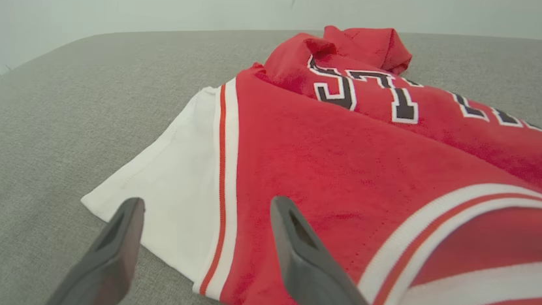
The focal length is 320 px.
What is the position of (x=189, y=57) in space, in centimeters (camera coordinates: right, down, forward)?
(-10.1, -11.7, 39.5)

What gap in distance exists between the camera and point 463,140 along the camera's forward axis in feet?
0.538

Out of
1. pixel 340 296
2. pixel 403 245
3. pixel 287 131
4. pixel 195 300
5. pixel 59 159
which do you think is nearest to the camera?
pixel 340 296

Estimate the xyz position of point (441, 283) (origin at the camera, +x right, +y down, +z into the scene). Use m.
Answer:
(0.065, 0.051, 0.131)

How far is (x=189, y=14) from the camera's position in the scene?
0.626 meters

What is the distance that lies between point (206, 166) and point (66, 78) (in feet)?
1.051

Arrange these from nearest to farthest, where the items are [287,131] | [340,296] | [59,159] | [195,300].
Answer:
1. [340,296]
2. [195,300]
3. [287,131]
4. [59,159]

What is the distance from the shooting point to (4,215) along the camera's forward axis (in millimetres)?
208

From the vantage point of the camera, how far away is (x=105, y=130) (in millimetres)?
277

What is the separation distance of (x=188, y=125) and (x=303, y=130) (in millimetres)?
110

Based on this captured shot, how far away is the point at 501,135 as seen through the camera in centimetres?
16.3

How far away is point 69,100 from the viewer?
0.337 m

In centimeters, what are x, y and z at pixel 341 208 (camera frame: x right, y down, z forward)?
(3.1, 2.5, 14.8)

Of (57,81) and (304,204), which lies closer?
(304,204)

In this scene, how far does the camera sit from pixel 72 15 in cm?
72.4

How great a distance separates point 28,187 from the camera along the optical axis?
22.7cm

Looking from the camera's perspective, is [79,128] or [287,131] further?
[79,128]

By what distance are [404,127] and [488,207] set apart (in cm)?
5.6

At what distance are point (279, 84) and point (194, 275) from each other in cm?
12.4

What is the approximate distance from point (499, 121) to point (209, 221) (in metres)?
0.152

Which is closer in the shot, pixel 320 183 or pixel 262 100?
pixel 320 183

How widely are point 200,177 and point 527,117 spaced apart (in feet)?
0.733

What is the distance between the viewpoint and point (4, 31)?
2.778ft
